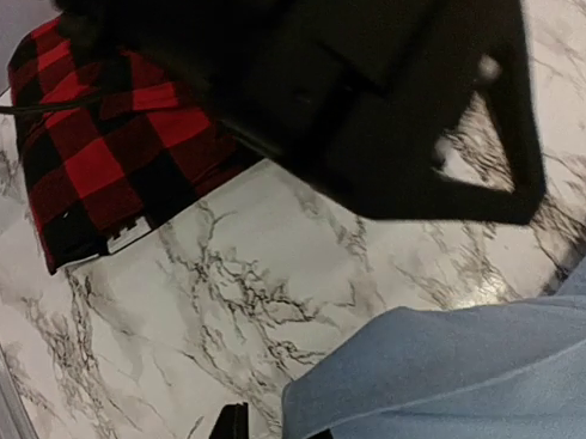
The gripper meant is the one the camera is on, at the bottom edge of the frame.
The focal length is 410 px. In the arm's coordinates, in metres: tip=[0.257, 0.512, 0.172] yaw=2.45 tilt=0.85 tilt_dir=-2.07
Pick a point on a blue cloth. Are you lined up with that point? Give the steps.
Blue cloth: at (513, 401)
Spot straight below the gripper: (307, 388)
Gap right in the image ≈ 0.122 m
Gap up in the image ≈ -0.019 m
Image right, in the arm's axes = (cos(yaw), sin(yaw)) = (cos(2.45), sin(2.45)) = (-0.770, 0.638)
Image up, in the arm's axes = (-sin(yaw), cos(yaw)) = (-0.638, -0.770)
Move = gap right × image right + gap up × image up = 0.122 × (-0.770, 0.638) + (-0.019) × (-0.638, -0.770) = (-0.082, 0.092) m
Goal = tip + move = (0.257, 0.512) + (-0.082, 0.092) = (0.175, 0.604) m
Distance to move = √((-0.082)² + 0.092²) = 0.123 m
Lined up (within 0.02 m)? 0.123 ≥ 0.02, so no
